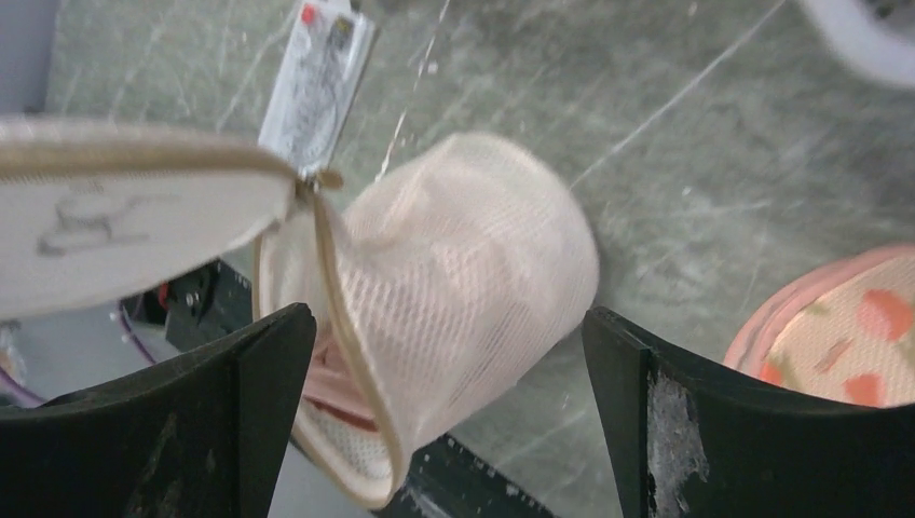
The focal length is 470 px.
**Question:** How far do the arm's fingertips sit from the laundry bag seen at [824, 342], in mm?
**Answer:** It measures 221 mm.

